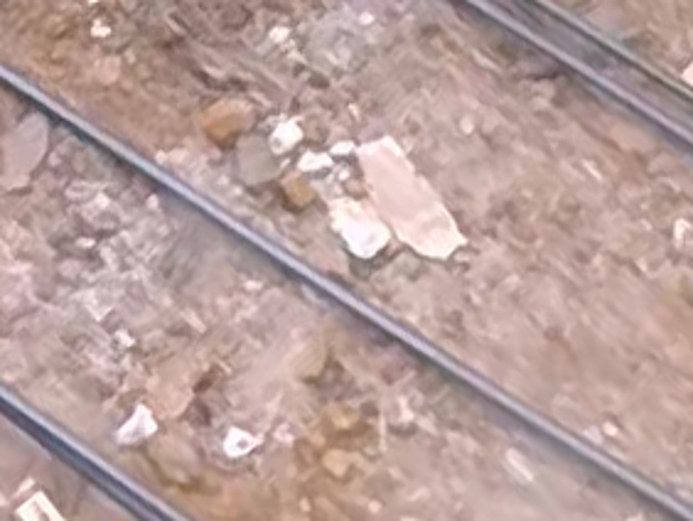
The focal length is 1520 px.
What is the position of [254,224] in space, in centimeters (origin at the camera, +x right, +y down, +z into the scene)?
(-3.4, -1.3, 56.3)

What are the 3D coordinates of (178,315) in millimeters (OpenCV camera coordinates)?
(-60, 20, 546)

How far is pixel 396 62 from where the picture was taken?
0.595 metres

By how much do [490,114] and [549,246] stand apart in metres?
0.059

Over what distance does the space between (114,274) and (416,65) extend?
0.476 feet

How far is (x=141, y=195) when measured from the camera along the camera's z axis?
56.8cm

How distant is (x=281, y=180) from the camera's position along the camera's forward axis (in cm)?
57.2

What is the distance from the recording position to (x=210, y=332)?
21.34 inches

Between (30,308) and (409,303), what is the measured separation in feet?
0.449

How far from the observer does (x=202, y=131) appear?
580mm

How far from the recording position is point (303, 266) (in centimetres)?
55.6

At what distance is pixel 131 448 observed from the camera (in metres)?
0.518

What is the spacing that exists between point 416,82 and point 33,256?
162mm

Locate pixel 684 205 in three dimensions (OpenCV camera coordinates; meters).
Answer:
(0.126, -0.021, 0.574)

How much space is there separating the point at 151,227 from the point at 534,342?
0.480 ft

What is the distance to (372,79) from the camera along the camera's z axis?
59.3cm

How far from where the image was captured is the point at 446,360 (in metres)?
0.541
